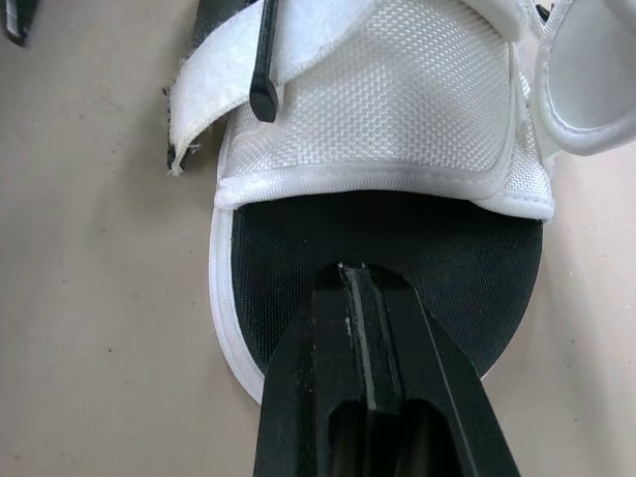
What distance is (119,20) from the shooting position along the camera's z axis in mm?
123

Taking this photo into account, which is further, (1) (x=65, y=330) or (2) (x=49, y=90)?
(2) (x=49, y=90)

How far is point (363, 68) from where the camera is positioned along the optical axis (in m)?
0.083

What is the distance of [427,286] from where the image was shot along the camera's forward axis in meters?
0.107

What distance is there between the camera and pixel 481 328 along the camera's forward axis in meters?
0.107

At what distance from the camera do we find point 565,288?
0.486 feet

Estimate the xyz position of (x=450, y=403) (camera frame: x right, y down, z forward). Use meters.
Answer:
(0.018, 0.023, 0.055)

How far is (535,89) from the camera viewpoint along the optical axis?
0.374ft

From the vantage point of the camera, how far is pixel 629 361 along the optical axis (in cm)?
14.8

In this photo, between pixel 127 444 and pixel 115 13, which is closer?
pixel 127 444

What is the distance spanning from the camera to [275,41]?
7.7cm

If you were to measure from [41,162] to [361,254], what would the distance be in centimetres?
8.3

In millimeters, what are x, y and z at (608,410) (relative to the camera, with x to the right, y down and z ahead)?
(102, 60, 139)

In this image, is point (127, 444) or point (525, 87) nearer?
point (127, 444)

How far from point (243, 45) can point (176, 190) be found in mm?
42

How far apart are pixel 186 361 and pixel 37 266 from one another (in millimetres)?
40
